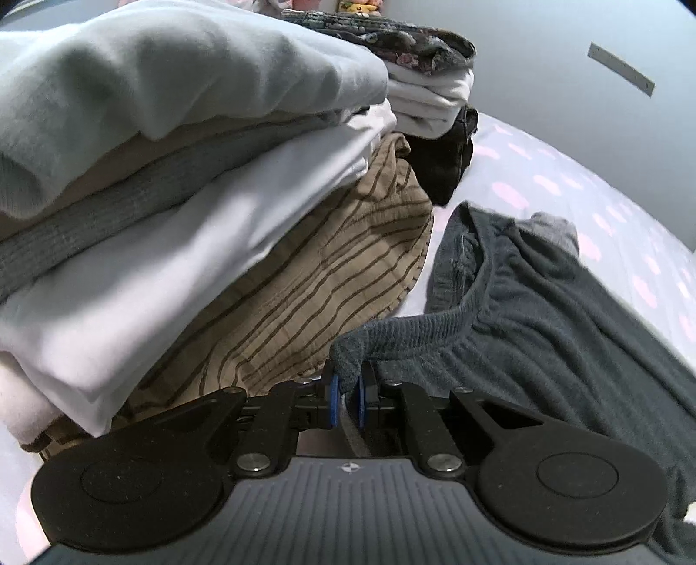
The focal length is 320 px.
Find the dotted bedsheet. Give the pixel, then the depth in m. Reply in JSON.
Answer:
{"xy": [618, 217], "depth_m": 0.594}

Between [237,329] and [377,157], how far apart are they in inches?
6.16

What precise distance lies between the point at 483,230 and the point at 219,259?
0.292 meters

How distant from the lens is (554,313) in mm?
282

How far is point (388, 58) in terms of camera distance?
0.264 metres

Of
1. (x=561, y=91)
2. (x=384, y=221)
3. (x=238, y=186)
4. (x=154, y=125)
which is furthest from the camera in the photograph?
(x=561, y=91)

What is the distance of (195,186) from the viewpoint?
0.345 feet

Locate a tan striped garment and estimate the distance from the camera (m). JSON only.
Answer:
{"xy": [305, 300], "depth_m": 0.184}

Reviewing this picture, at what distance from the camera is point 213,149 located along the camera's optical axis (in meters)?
0.105

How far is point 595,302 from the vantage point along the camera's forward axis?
304 mm

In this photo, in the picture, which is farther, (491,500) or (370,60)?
(370,60)

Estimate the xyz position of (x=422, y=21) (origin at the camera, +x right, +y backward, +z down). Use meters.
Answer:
(0.416, -1.382, -1.579)

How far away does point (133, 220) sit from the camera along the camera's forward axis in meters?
0.085

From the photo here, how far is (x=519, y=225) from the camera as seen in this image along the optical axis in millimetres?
339

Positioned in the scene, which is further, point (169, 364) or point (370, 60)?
point (370, 60)

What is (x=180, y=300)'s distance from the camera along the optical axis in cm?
8.6

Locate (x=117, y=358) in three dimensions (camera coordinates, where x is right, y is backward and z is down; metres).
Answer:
(-0.060, -0.067, 0.018)

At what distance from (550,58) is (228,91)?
1.966 metres

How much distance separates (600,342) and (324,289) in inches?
11.36
